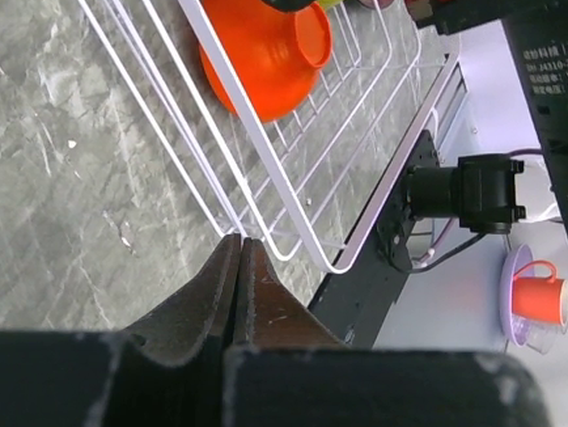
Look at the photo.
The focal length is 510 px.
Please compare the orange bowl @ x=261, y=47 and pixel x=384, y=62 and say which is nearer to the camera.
orange bowl @ x=261, y=47

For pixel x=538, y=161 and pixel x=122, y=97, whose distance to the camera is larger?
pixel x=538, y=161

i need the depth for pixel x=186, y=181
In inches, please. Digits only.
13.9

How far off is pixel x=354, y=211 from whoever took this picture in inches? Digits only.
21.9

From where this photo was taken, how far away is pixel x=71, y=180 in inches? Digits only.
11.7

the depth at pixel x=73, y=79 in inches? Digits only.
11.6

